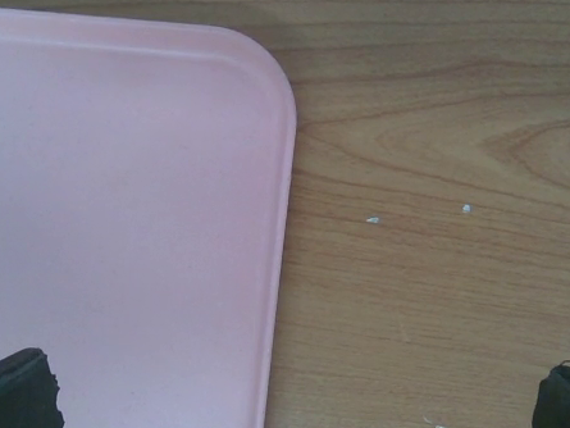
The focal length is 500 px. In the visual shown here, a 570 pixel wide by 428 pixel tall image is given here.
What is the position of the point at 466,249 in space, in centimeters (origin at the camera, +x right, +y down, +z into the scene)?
(6.9, 1.3, 18.8)

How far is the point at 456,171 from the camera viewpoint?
189mm

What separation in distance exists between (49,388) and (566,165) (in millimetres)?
183

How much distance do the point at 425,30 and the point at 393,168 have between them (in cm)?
5.5

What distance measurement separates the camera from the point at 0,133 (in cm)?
19.9

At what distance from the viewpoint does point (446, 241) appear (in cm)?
18.9

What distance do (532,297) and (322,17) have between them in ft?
0.44

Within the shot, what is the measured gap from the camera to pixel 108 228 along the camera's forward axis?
196mm

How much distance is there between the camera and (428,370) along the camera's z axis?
0.19m

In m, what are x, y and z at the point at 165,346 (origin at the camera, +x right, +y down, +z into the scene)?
(-0.046, 0.051, 0.194)

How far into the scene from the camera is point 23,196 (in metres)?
0.20

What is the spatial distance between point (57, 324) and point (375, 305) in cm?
12.4

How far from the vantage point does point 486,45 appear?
7.42 inches

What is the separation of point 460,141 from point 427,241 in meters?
0.04

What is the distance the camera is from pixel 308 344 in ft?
0.63

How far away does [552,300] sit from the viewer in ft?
0.61

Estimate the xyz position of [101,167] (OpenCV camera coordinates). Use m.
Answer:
(-0.071, -0.018, 0.196)

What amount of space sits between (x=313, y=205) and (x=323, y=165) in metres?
0.02
